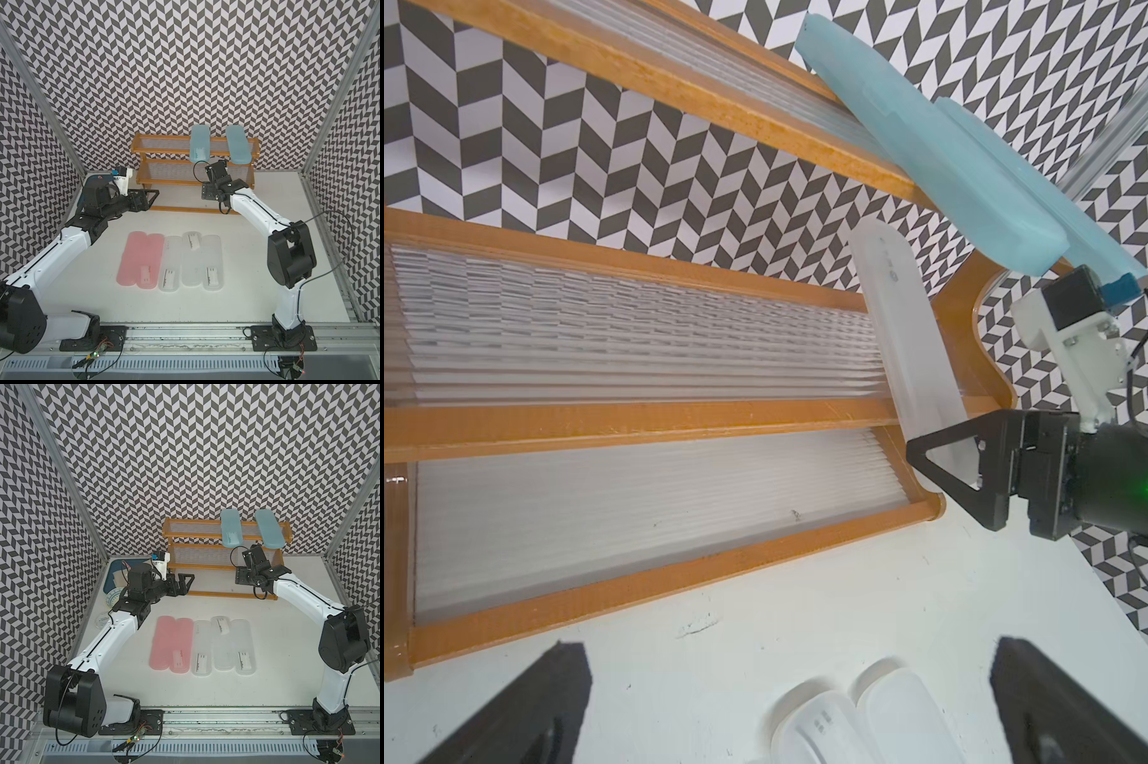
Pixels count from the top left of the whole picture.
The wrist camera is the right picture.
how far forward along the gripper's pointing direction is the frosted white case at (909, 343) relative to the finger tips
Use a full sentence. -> The axial distance from the jaws to the frosted white case at (909, 343) is 0.259m.
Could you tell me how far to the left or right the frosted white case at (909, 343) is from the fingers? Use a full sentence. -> Seen from the wrist camera, the frosted white case at (909, 343) is offset from the fingertips by 0.113m to the right.
